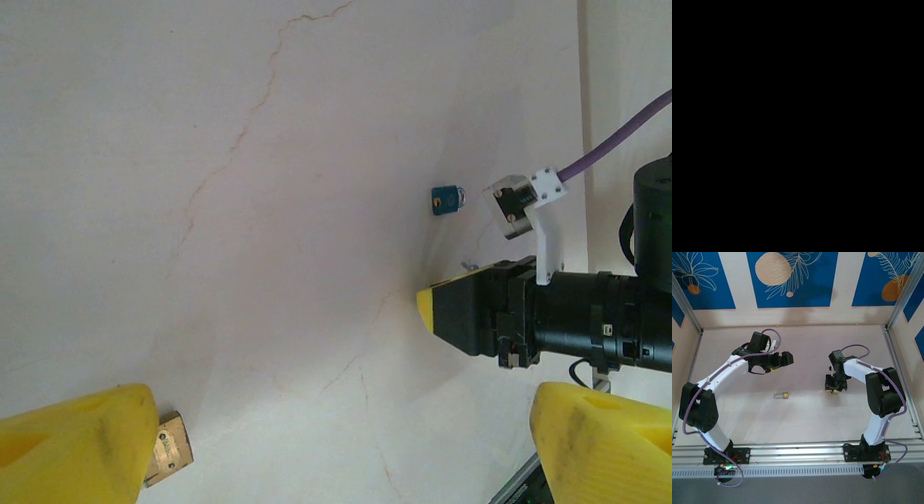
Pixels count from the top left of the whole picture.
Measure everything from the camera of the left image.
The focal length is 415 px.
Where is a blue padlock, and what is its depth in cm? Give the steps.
Location: (448, 198)
Opposite edges: (446, 186), (450, 213)
Size in pixels = √((450 - 446)² + (213 - 186)²) = 27 px
True size ≈ 2.4 cm
Distance = focal length × true size / size in pixels = 415 × 2.4 / 27 = 36.9 cm
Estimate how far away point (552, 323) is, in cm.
26.5
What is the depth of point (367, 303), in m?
0.318
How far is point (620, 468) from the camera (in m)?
0.066
